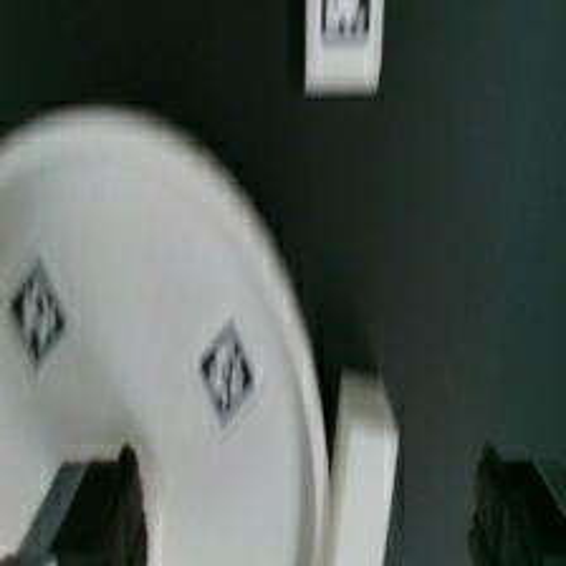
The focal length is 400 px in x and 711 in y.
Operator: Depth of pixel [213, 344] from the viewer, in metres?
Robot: Around 0.188 metres.
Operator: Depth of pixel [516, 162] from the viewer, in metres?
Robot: Around 0.184 metres.
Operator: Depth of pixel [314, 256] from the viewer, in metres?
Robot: Around 0.189 metres.
